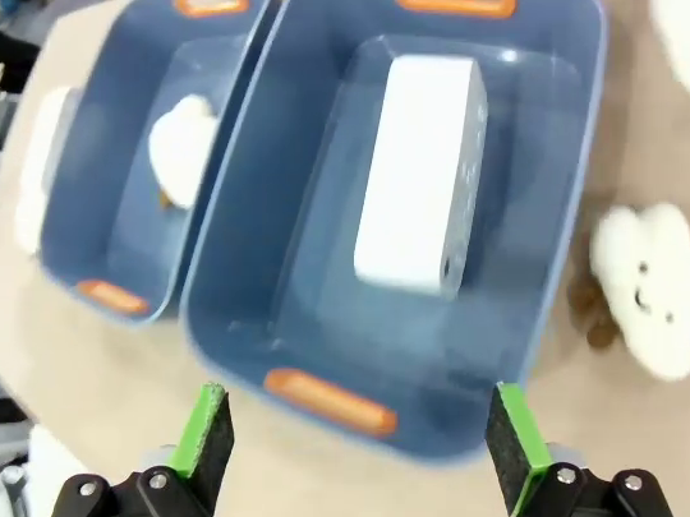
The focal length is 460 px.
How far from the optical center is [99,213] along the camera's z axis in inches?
16.29

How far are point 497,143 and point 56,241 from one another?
38.7cm

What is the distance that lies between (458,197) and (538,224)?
80mm

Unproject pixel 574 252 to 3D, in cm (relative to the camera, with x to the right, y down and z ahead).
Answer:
(14.7, -0.5, 27.2)

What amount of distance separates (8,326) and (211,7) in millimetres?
523

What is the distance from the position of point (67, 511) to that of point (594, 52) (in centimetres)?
28.6

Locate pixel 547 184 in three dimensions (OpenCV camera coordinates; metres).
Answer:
(0.132, -0.049, 0.280)

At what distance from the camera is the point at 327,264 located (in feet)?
1.109

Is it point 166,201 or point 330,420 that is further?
point 166,201

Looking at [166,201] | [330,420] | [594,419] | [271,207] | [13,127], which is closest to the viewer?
[330,420]

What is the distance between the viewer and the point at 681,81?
0.250 metres

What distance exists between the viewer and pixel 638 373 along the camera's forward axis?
9.58 inches

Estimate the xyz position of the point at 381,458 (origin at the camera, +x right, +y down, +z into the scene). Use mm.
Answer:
(26, 141, 304)

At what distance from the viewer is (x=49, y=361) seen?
48.3cm

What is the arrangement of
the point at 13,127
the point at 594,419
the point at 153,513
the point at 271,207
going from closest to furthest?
the point at 153,513 < the point at 594,419 < the point at 271,207 < the point at 13,127

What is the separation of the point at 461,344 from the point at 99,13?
0.678 metres

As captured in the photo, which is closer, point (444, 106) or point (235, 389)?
point (444, 106)

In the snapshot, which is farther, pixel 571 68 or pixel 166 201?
pixel 166 201

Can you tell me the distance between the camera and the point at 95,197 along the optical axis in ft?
1.330

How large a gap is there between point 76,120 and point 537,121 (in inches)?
15.32

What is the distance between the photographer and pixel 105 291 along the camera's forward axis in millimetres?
345

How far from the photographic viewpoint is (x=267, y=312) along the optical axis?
1.144 ft

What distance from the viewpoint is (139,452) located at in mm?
398
